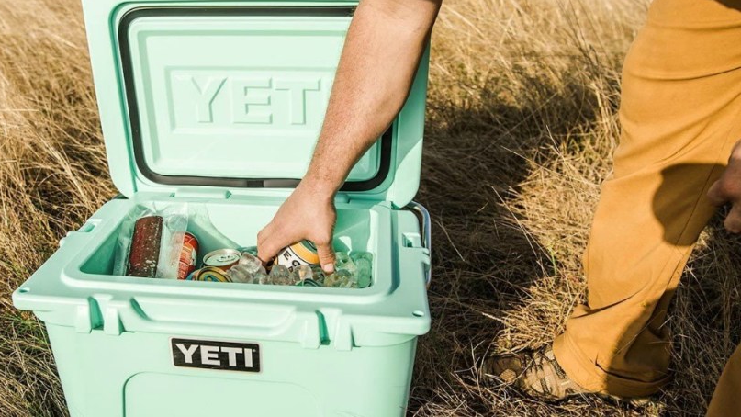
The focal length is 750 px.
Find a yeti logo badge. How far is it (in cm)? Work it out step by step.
Location: (217, 355)
Opposite edges: (174, 351), (261, 360)
Size in pixels = sqrt((261 - 174)^2 + (360 - 351)^2) = 87 px
Real size: about 11.4 cm
Distance from the camera = focal length * real size / size in pixels = 750 * 11.4 / 87 = 98.3 cm
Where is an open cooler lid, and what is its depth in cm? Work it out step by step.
Location: (230, 85)
Opposite edges: (89, 46), (420, 137)
Size in pixels = sqrt((420 - 89)^2 + (137 - 46)^2) = 343 px
Real size: about 56.5 cm
Distance from the camera = focal length * real size / size in pixels = 750 * 56.5 / 343 = 123.5 cm
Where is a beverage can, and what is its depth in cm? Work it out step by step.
Location: (145, 247)
Opposite edges: (140, 276), (151, 216)
Size in pixels = sqrt((151 - 140)^2 + (276 - 216)^2) = 61 px
Real size: about 9.8 cm
Distance from the camera = focal length * real size / size in pixels = 750 * 9.8 / 61 = 120.5 cm
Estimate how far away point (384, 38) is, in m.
1.018
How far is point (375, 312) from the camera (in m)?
0.929
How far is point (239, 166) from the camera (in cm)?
130.9
